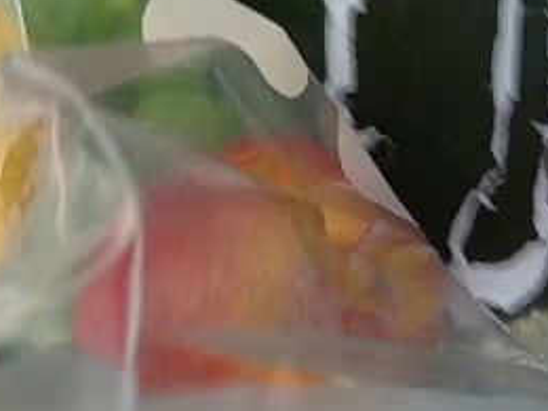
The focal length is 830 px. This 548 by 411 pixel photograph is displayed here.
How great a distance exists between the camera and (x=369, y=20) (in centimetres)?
16.3

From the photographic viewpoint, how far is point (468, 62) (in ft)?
0.50

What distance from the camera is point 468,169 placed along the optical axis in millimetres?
159

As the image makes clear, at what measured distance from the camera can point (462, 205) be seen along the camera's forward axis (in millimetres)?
162

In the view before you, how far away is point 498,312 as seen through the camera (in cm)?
16.4

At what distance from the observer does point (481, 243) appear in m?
0.16

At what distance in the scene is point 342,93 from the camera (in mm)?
172

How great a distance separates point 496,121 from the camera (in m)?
0.15
